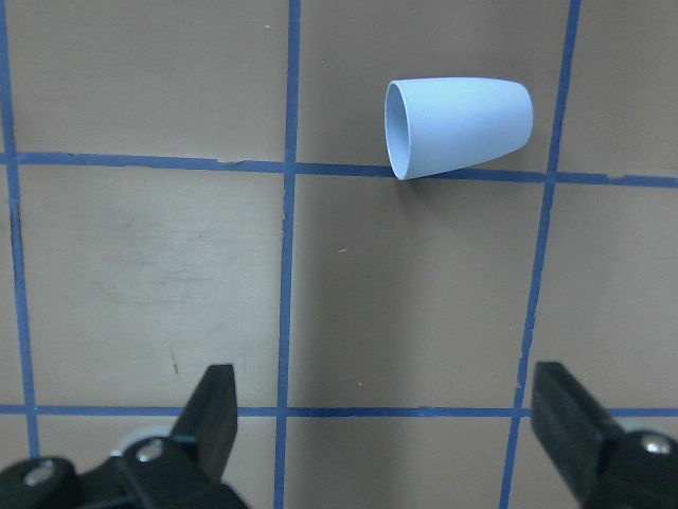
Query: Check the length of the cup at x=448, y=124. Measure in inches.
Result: 4.6in
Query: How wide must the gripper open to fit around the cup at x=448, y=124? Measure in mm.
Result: 69mm
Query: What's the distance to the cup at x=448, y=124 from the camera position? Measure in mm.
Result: 371mm
